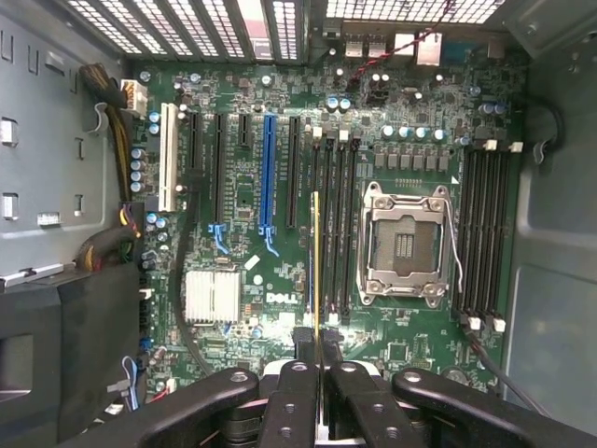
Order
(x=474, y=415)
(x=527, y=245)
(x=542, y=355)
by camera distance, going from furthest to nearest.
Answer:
(x=527, y=245) > (x=542, y=355) > (x=474, y=415)

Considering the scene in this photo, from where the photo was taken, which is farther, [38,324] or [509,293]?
[509,293]

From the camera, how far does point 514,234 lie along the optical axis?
1.001 feet

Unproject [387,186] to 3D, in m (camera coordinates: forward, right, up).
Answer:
(0.304, 0.074, 0.035)

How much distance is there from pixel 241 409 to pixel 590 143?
268mm

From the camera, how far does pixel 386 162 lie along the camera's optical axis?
0.302 m

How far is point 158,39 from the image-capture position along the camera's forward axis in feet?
0.858

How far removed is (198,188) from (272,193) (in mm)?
61

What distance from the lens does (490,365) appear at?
0.275 meters

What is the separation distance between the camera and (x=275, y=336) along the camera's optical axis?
31.5 centimetres

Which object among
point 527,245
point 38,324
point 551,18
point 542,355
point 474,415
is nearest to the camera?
point 474,415

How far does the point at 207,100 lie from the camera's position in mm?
303

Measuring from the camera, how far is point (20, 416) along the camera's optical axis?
0.188m

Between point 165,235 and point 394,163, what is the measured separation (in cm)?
19.9

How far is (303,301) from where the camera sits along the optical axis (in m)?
0.313

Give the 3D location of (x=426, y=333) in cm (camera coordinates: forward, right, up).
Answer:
(31.3, 11.0, -9.0)

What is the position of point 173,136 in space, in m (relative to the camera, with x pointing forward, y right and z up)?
(0.295, -0.100, 0.074)

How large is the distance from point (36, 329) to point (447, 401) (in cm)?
19.9

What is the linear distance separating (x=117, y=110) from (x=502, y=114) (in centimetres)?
30.4

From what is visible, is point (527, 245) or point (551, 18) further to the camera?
point (527, 245)

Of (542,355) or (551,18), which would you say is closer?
(551,18)

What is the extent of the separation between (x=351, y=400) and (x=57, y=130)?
9.27 inches

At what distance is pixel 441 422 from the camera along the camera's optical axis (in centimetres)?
9.6
